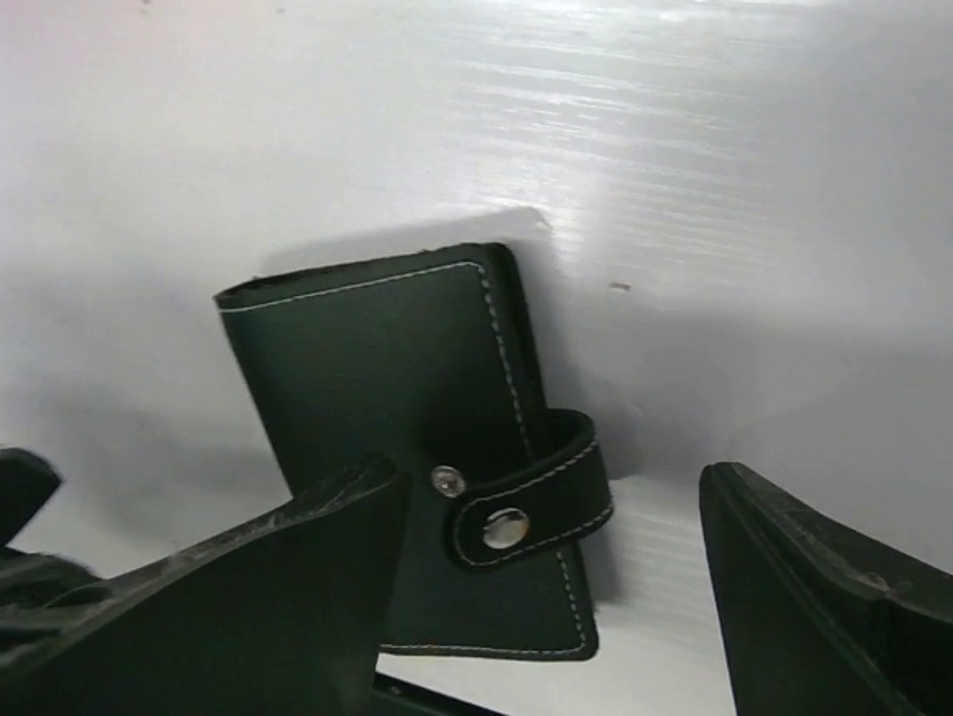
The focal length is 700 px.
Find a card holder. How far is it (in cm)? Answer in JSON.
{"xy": [382, 345], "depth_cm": 15.4}
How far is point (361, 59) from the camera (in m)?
0.147
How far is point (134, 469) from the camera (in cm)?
22.9
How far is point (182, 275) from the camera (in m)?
0.188
